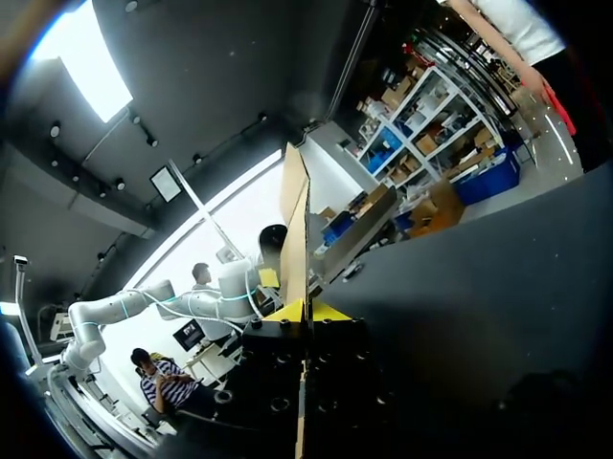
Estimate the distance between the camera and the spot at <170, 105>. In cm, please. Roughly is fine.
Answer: Approximately 171 centimetres.
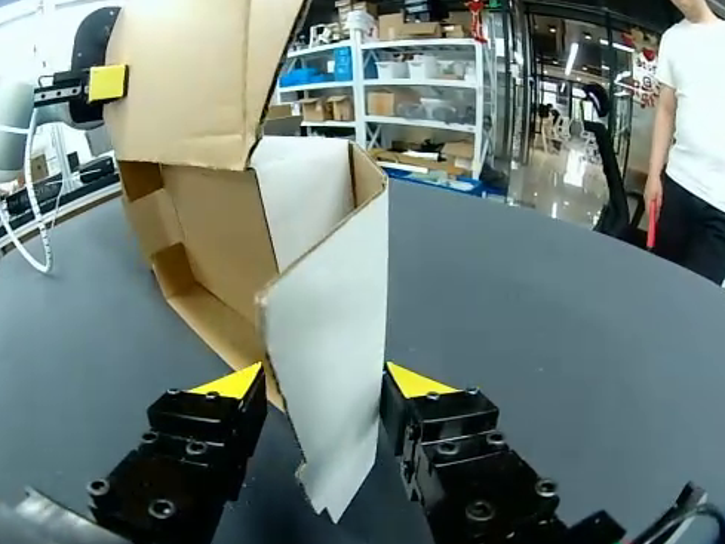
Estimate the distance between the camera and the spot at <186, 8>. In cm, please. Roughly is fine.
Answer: Approximately 7 centimetres.
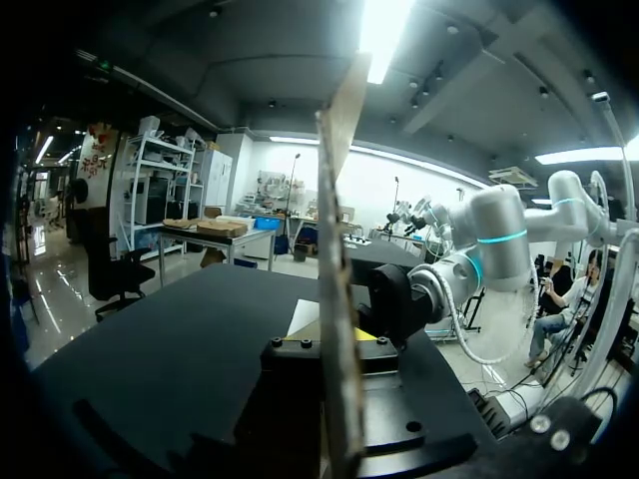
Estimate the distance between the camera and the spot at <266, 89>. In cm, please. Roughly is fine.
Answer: Approximately 311 centimetres.
